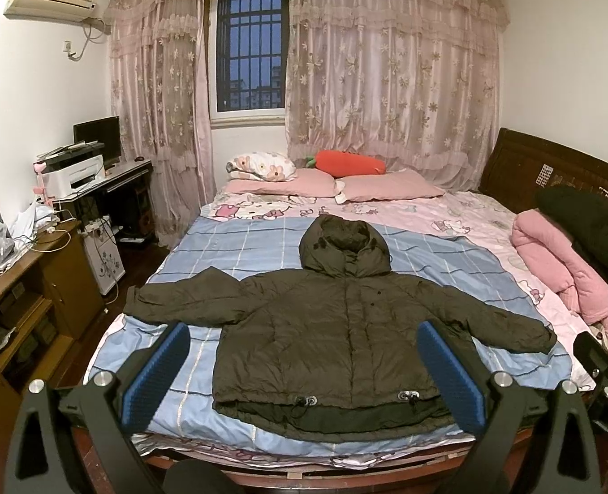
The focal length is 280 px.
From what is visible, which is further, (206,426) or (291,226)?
(291,226)

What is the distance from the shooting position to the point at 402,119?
1719 millimetres

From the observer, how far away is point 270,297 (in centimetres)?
76.1

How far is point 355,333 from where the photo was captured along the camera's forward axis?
650 millimetres

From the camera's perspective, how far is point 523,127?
1.402m

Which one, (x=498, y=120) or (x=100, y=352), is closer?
(x=100, y=352)

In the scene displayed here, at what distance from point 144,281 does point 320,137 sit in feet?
5.182

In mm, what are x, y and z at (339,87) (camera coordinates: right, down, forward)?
(241, -1078, 1623)

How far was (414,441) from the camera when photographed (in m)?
0.424

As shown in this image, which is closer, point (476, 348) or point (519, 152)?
point (476, 348)

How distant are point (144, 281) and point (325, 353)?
158.4 centimetres

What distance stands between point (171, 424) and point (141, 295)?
419 millimetres

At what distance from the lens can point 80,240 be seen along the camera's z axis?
1.103 meters

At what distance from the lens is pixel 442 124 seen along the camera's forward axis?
5.596 ft

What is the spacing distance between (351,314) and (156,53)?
6.838 ft

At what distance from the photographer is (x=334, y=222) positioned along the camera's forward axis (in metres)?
1.031

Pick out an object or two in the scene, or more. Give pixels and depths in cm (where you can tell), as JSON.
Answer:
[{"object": "carrot plush", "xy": [347, 164], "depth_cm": 177.0}, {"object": "barred window", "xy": [249, 49]}, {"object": "black garment", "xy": [589, 226]}, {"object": "floral pillow", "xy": [264, 165], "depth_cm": 158.0}, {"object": "wooden headboard", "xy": [548, 159]}, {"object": "blue checked sheet", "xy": [239, 244], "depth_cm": 108.5}]

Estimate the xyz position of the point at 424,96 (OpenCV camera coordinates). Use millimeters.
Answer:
(862, -1070, 1622)
